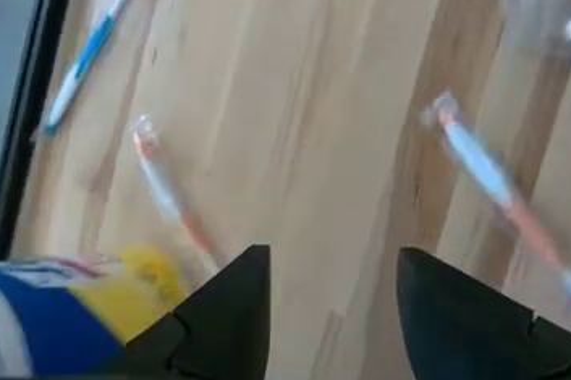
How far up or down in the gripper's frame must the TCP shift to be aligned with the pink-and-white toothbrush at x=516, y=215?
7.2 cm down

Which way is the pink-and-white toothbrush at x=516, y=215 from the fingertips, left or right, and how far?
13.3 cm to the right

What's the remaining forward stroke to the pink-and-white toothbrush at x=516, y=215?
about 20.3 cm

